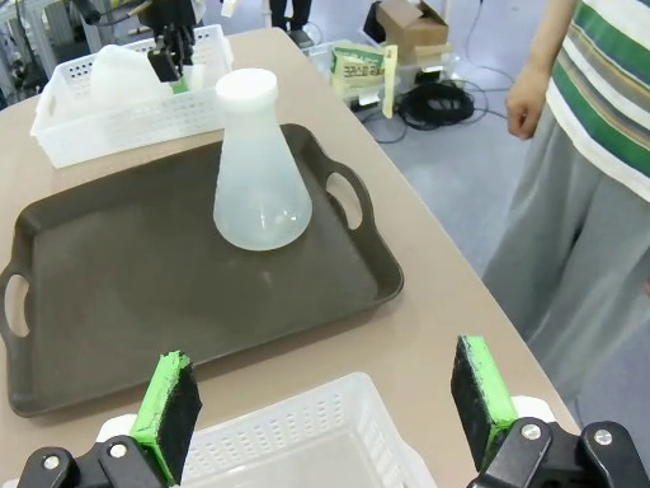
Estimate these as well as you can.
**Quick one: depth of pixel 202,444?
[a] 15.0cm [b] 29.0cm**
[b]

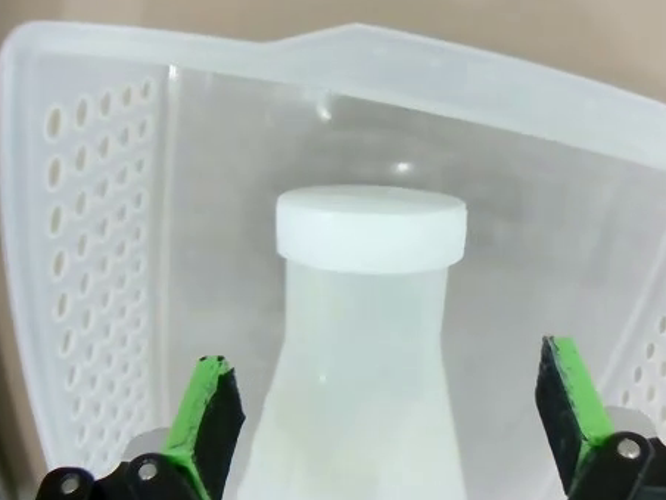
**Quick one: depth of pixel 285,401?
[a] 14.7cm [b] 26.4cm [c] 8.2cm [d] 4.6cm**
[a]

